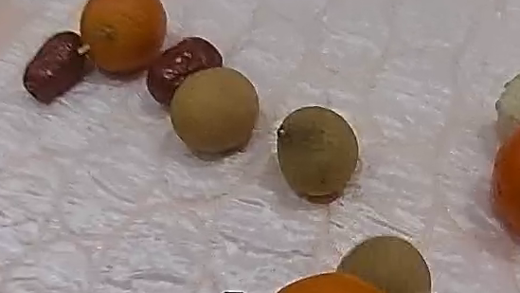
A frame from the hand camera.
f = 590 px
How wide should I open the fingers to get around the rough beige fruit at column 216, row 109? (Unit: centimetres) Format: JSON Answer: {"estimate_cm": 3}
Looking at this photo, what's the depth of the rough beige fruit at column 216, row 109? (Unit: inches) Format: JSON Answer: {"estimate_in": 7}
